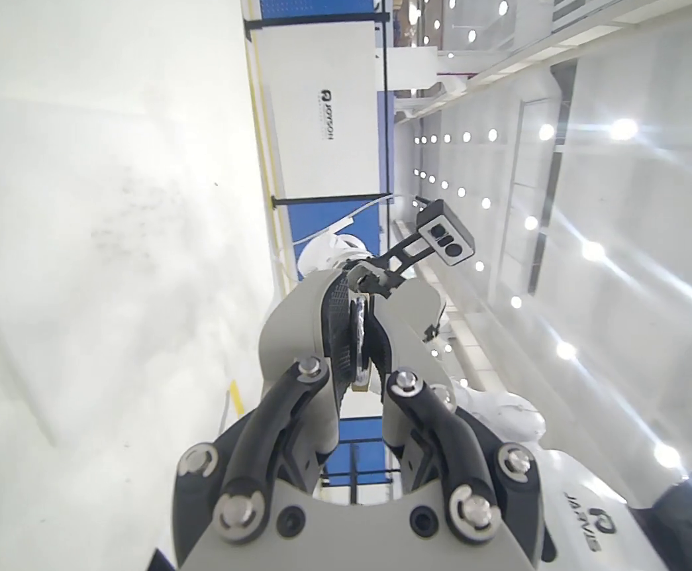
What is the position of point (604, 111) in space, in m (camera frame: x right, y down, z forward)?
(3.364, -2.279, 3.854)

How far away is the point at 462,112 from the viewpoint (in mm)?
6822

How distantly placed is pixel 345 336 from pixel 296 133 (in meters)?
3.092

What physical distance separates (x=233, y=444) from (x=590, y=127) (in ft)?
18.606

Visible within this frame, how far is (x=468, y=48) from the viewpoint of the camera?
583.8 centimetres

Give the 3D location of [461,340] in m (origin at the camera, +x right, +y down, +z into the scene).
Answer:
(2.456, 1.175, 6.573)

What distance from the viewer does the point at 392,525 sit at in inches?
2.24

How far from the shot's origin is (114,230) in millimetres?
253

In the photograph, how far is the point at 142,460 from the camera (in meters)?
0.273

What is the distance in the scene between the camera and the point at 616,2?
128.89 inches

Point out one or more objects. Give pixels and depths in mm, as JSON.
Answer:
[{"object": "metal shackle", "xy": [357, 342], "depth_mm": 117}]

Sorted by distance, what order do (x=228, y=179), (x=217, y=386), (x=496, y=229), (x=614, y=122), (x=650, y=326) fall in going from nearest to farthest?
(x=217, y=386)
(x=228, y=179)
(x=650, y=326)
(x=614, y=122)
(x=496, y=229)

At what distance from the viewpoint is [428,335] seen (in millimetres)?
237

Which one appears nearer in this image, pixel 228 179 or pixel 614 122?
pixel 228 179

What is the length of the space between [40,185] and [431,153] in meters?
8.102

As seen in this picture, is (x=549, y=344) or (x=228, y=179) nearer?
(x=228, y=179)

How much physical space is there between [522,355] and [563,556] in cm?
610.2

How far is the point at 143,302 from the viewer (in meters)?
0.285
